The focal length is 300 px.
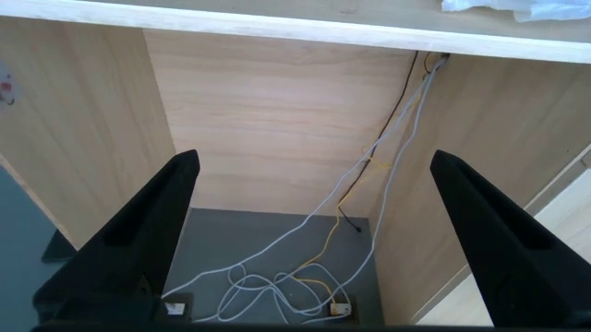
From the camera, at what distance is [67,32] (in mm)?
548

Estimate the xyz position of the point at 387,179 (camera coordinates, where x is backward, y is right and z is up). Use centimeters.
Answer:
(-114.2, 33.1, -2.4)

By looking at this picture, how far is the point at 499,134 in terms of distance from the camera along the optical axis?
59.3 centimetres

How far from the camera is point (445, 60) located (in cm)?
79.1

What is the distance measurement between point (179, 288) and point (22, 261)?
1.893 ft

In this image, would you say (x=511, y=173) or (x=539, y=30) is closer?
(x=539, y=30)

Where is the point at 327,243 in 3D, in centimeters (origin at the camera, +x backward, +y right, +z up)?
(-125.7, 12.1, -28.4)

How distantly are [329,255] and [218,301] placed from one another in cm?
44.3

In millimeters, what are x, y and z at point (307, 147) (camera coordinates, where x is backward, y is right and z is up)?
(-1065, 33, 88)

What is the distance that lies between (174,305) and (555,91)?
1183 mm

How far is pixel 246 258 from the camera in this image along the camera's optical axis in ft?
3.944

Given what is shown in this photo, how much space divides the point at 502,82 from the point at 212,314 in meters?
1.070

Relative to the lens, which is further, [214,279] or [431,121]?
[214,279]

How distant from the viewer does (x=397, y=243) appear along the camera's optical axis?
1017mm

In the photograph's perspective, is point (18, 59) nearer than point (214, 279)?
Yes

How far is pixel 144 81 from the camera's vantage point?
821 millimetres

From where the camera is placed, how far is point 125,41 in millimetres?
719

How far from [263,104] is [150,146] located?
352mm

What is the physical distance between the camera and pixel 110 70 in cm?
67.5

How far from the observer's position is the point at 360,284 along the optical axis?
116.2 cm

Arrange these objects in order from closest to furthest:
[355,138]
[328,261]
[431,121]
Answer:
[431,121]
[355,138]
[328,261]

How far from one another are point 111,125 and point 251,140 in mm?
441

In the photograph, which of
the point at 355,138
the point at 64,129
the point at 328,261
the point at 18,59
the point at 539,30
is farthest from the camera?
the point at 328,261
